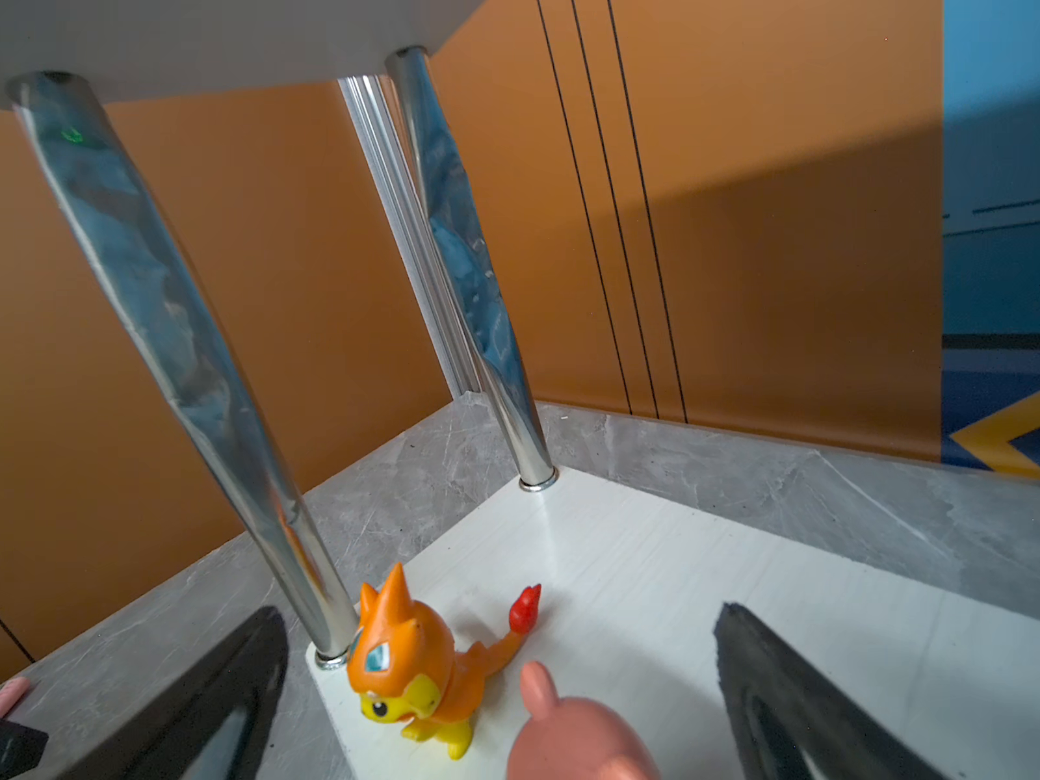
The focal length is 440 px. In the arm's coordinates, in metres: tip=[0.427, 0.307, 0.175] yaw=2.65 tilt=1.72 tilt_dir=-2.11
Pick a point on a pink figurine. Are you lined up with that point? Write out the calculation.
Pink figurine: at (579, 736)
Spot straight below the gripper: (540, 755)
Offset right in the picture: about 0.011 m
Offset up in the picture: about 0.001 m
Picture right, in the arm's axes = (cos(yaw), sin(yaw)) = (cos(2.65), sin(2.65)) = (-0.882, 0.472)
Picture up, in the arm's axes = (-sin(yaw), cos(yaw)) = (-0.472, -0.882)
Move = offset right * picture right + offset up * picture up = 0.011 * (-0.882, 0.472) + 0.001 * (-0.472, -0.882) = (-0.010, 0.004) m
Target = tip + move = (0.427, 0.307) + (-0.010, 0.004) = (0.417, 0.311) m
Distance to move = sqrt((-0.010)^2 + 0.004^2) = 0.011 m
Lined up (within 0.02 m)? 0.011 < 0.02, so yes
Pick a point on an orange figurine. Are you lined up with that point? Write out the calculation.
Orange figurine: at (410, 655)
Spot straight below the gripper: (540, 755)
Offset right in the picture: about -0.045 m
Offset up in the picture: about 0.046 m
Picture right, in the arm's axes = (cos(yaw), sin(yaw)) = (cos(2.65), sin(2.65)) = (-0.882, 0.472)
Picture up, in the arm's axes = (-sin(yaw), cos(yaw)) = (-0.472, -0.882)
Move = offset right * picture right + offset up * picture up = -0.045 * (-0.882, 0.472) + 0.046 * (-0.472, -0.882) = (0.018, -0.062) m
Target = tip + move = (0.427, 0.307) + (0.018, -0.062) = (0.445, 0.245) m
Distance to move = sqrt(0.018^2 + (-0.062)^2) = 0.065 m
Lined up (within 0.02 m)? 0.065 >= 0.02, so no
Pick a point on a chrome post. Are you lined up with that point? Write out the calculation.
Chrome post: at (194, 377)
Spot straight below the gripper: (540, 755)
Offset right in the picture: about -0.120 m
Offset up in the picture: about 0.113 m
Picture right, in the arm's axes = (cos(yaw), sin(yaw)) = (cos(2.65), sin(2.65)) = (-0.882, 0.472)
Picture up, in the arm's axes = (-sin(yaw), cos(yaw)) = (-0.472, -0.882)
Move = offset right * picture right + offset up * picture up = -0.120 * (-0.882, 0.472) + 0.113 * (-0.472, -0.882) = (0.053, -0.156) m
Target = tip + move = (0.427, 0.307) + (0.053, -0.156) = (0.480, 0.151) m
Distance to move = sqrt(0.053^2 + (-0.156)^2) = 0.165 m
Lined up (within 0.02 m)? 0.165 >= 0.02, so no
